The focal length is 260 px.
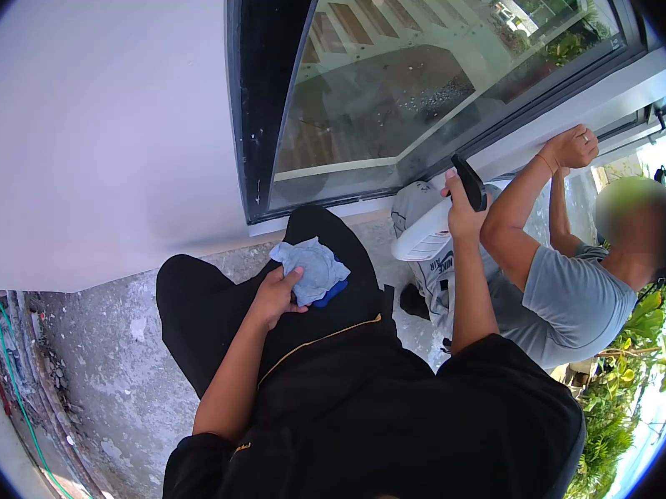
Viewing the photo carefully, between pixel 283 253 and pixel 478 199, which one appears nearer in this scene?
pixel 478 199

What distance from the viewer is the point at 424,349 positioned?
2.965 feet

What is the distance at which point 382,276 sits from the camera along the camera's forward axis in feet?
2.89

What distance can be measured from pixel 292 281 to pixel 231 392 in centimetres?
21.6

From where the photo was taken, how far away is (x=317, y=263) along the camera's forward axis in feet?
1.63

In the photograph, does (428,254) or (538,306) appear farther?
(428,254)

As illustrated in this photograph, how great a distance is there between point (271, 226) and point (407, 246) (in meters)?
0.35

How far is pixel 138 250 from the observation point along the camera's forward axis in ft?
2.18

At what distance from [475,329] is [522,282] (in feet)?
0.38

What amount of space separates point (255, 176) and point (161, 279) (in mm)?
297

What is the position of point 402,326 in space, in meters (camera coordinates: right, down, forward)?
(0.252, 0.280, 0.880)

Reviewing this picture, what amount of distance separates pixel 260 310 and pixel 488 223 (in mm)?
417

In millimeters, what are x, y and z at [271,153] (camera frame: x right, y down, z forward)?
(-78, -122, 304)

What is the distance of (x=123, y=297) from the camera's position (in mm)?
616

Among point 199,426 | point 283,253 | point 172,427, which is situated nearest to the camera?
point 199,426

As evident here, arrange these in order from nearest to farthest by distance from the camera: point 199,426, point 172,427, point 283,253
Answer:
point 199,426
point 283,253
point 172,427

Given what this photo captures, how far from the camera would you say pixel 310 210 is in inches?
24.69

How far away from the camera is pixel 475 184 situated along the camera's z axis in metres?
0.32

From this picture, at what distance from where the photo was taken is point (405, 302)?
35.44 inches

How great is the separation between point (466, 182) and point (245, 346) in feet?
1.37

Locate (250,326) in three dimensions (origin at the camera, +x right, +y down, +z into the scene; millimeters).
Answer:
(-129, 122, 379)

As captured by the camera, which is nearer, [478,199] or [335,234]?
[478,199]

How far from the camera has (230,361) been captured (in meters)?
0.35
